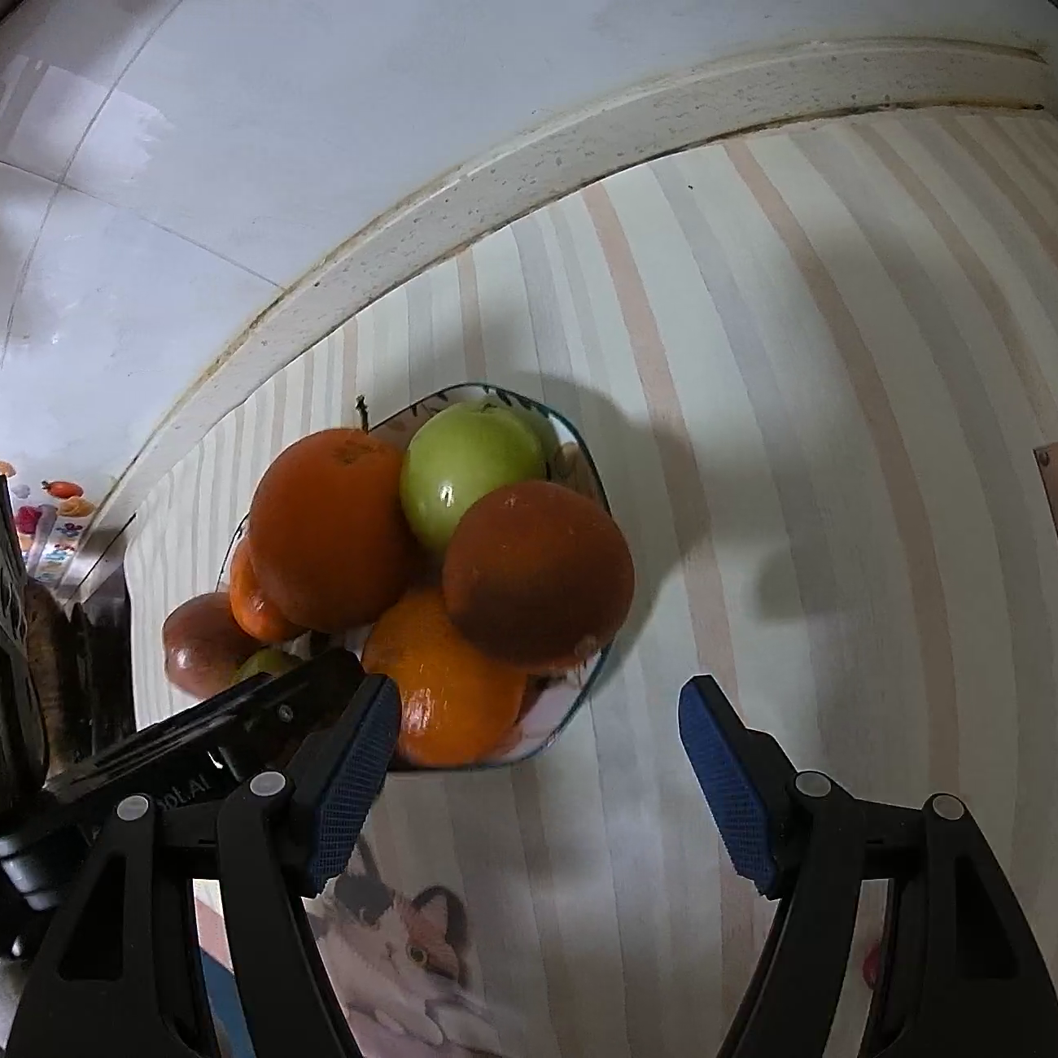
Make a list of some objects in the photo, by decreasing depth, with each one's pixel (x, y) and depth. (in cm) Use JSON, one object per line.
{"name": "brown round fruit", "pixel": [205, 648], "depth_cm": 22.6}
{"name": "orange fruit", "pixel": [258, 616], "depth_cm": 22.1}
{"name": "orange fruit", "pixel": [333, 547], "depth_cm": 16.9}
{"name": "green apple", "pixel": [466, 452], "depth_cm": 16.0}
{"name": "orange fruit", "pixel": [459, 703], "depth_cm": 15.4}
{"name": "brown round fruit", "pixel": [537, 576], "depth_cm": 12.2}

